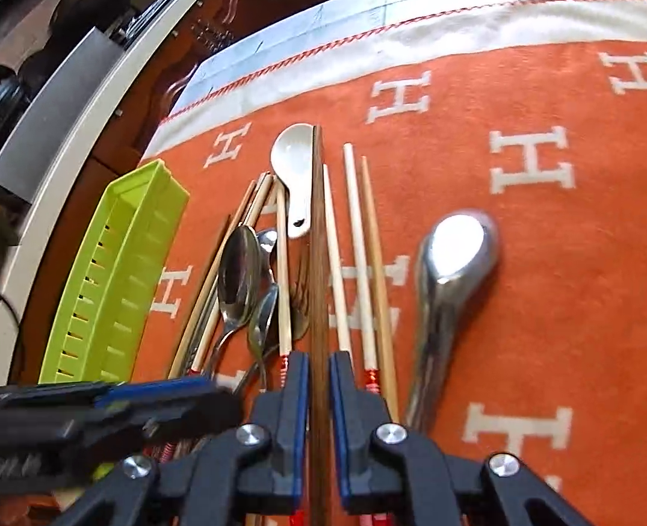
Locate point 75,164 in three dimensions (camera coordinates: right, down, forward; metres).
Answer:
(-0.356, -0.143, 0.429)

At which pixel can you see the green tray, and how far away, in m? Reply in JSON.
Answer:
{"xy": [117, 260], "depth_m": 0.258}

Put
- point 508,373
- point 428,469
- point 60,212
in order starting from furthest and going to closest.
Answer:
point 60,212 > point 508,373 > point 428,469

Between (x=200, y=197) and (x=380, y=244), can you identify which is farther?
(x=200, y=197)

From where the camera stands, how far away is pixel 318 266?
0.146 metres

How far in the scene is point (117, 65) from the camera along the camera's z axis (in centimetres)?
50.6

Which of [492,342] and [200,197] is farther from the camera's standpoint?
[200,197]

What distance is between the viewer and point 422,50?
0.819ft

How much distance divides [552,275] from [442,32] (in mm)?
221

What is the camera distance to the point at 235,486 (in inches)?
2.48

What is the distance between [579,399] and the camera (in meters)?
0.115

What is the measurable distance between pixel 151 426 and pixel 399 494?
8.6cm

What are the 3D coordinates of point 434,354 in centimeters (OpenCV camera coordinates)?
(4.6, 3.7, 14.3)

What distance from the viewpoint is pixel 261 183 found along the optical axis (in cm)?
26.8

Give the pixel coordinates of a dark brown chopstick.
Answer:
(316,243)

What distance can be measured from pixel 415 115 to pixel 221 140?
0.666 feet

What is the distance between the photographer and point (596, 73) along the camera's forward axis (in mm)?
163

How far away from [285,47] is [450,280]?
0.367 m

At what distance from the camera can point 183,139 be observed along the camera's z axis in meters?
0.397
